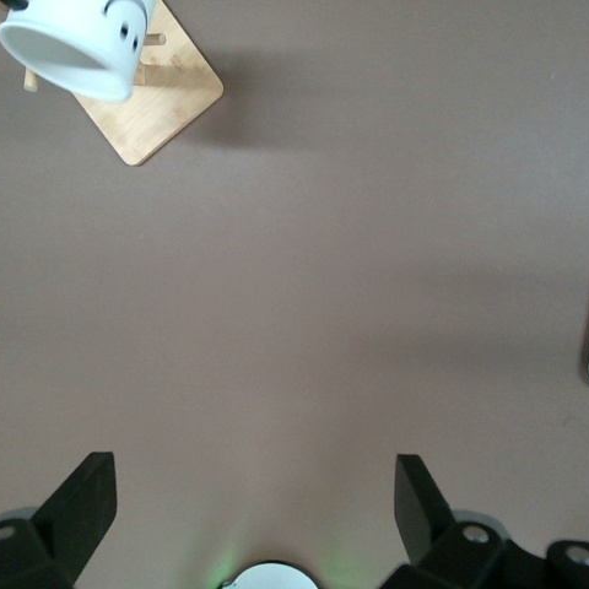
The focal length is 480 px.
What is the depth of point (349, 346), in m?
0.64
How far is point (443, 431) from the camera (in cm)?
65.4
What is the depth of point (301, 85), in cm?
58.7
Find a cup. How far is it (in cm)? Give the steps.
Location: (82, 46)
Edge pixels: (7, 50), (140, 50)
Size in the image = 140 - 7 = 133 px
Physical size ≈ 9.5 cm
Depth = focal length · physical size / size in the image = 480 · 9.5 / 133 = 34.3 cm
